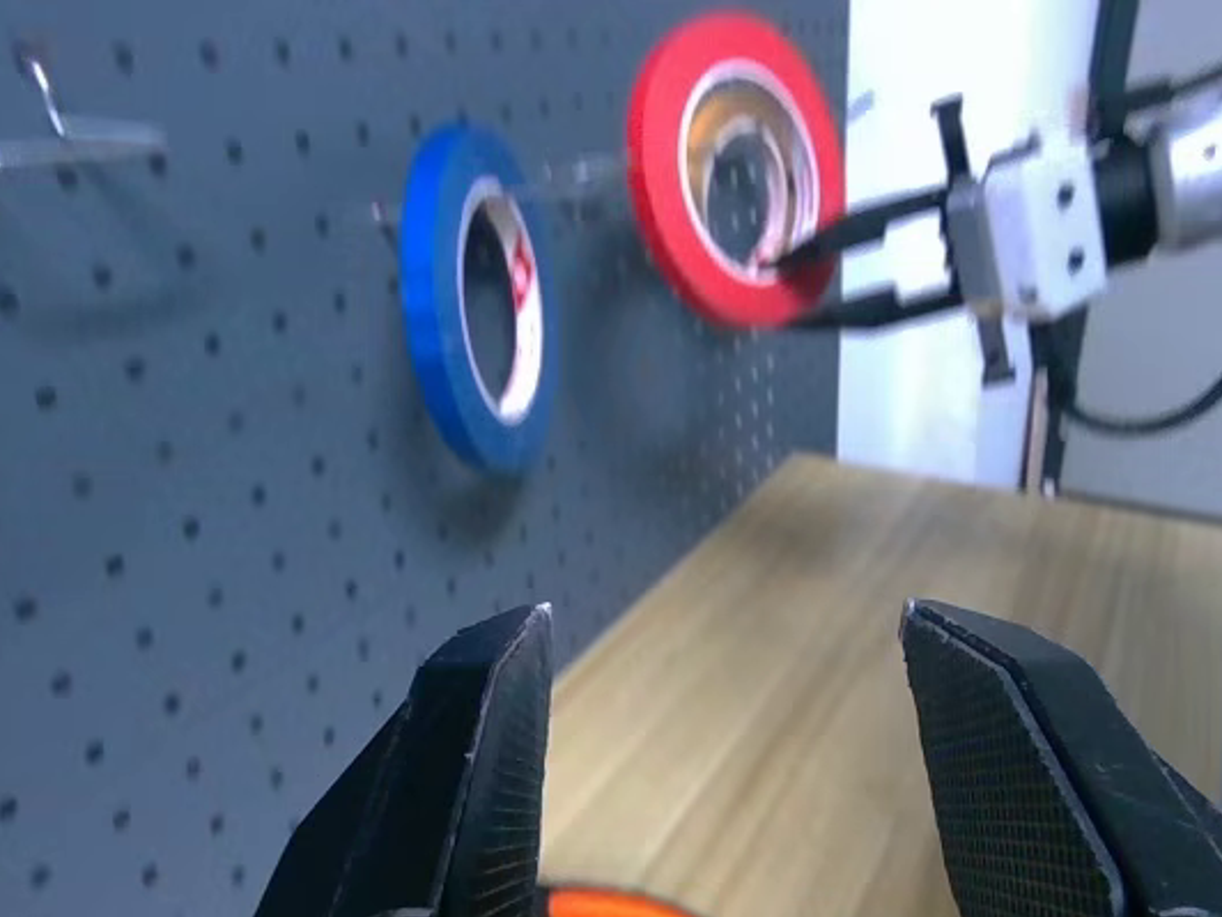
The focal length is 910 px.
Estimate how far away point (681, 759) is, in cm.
39.7
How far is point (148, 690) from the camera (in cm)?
27.0
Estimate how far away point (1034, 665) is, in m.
0.079
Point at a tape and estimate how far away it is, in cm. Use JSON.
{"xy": [465, 178], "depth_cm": 29.0}
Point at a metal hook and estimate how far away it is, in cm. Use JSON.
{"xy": [81, 139], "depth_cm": 22.2}
